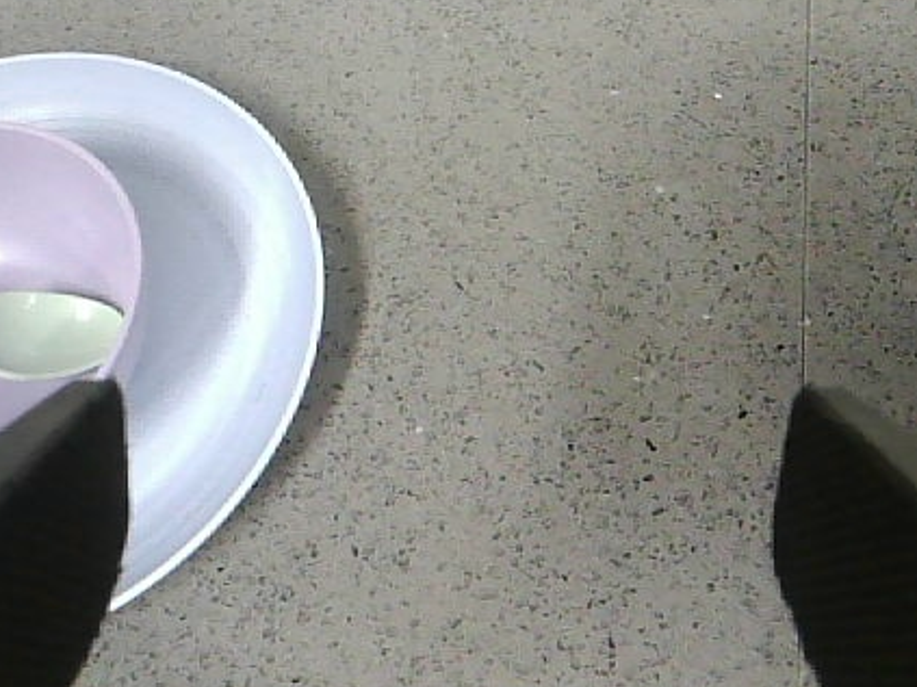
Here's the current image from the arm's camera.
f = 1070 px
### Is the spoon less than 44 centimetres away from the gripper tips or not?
yes

